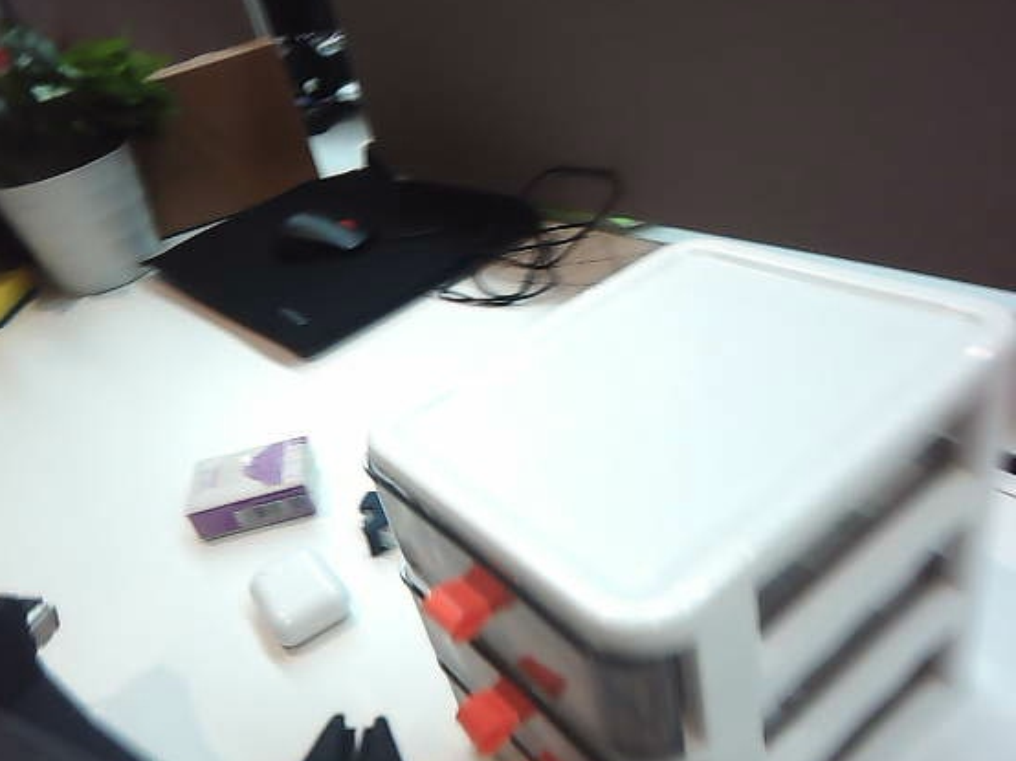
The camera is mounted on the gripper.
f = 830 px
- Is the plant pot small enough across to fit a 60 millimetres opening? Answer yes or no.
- No
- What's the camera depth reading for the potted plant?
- 840 millimetres
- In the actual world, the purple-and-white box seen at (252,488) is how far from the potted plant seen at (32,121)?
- 564 millimetres
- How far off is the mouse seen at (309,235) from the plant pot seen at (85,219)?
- 268 millimetres
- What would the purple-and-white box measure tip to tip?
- 75 millimetres
